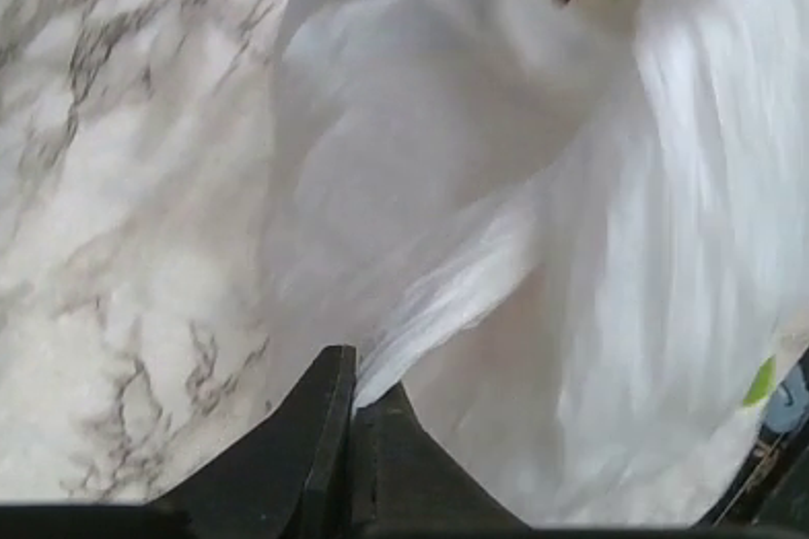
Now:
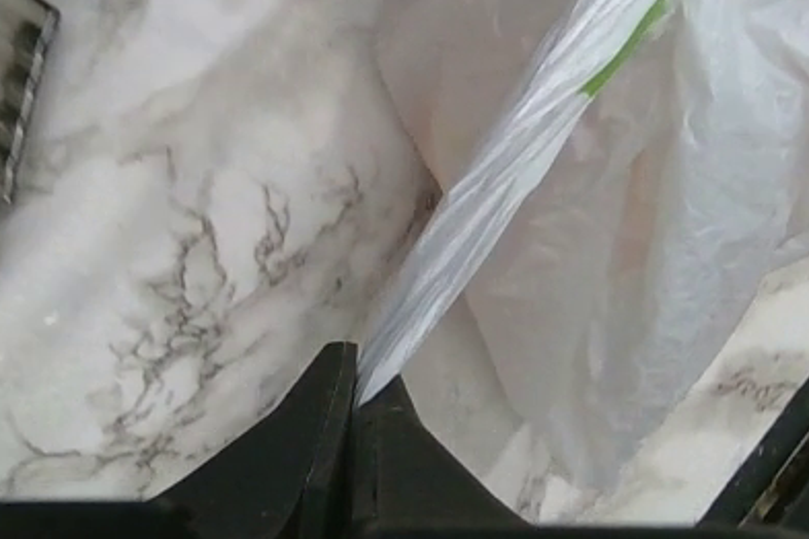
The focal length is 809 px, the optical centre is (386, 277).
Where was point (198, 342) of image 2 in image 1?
[141, 471]
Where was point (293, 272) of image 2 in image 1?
[224, 400]
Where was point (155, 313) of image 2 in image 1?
[99, 450]
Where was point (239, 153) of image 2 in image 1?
[164, 294]
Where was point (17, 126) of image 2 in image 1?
out of view
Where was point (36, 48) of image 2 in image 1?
out of view
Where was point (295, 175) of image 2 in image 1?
[219, 310]
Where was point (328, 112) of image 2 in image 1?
[246, 245]
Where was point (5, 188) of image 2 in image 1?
out of view
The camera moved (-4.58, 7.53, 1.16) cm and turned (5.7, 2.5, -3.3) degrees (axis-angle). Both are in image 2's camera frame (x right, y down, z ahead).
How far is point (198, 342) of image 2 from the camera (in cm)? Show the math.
Match in image 1: (141, 471)
Lens distortion: small
Corrected for the turn = (141, 471) rotated by (-5.7, -2.5, 3.3) degrees = (80, 546)
Shift in y = 546 - 342 = 204 px
Pixels from centre = 546 - 277 = 269 px
Depth = (focal length · move down - pixels from centre · move ahead) / shift = (809 · 7.53 - 269 · 1.16) / 204 = (6091.77 - 312.04) / 204 = 5779.73 / 204 = 28.3 cm
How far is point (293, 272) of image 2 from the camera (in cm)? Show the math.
Match in image 1: (224, 400)
Lens distortion: small
Corrected for the turn = (224, 400) rotated by (-5.7, -2.5, 3.3) degrees = (174, 475)
Shift in y = 475 - 272 = 203 px
Pixels from centre = 475 - 277 = 198 px
Depth = (focal length · move down - pixels from centre · move ahead) / shift = (809 · 7.53 - 198 · 1.16) / 203 = (6091.77 - 229.68) / 203 = 5862.09 / 203 = 28.9 cm
